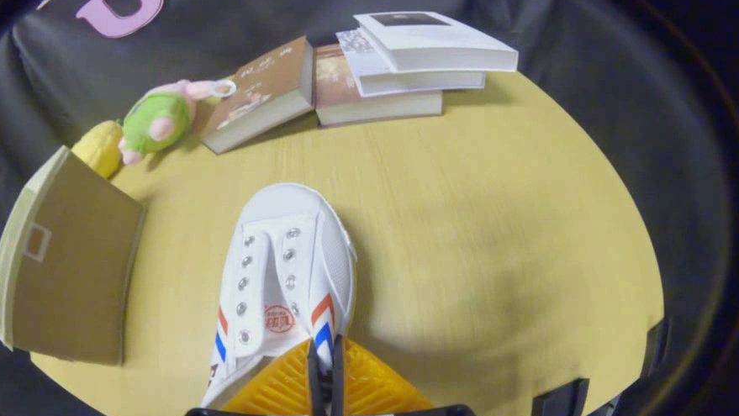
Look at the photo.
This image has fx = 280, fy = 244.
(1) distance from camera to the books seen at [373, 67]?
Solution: Approximately 0.301 m.
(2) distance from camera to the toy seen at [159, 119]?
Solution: Approximately 0.310 m.
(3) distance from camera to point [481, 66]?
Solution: Approximately 0.273 m.
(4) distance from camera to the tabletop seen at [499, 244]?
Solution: Approximately 0.244 m.
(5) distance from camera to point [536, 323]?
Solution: Approximately 0.197 m.
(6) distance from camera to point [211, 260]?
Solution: Approximately 0.263 m.
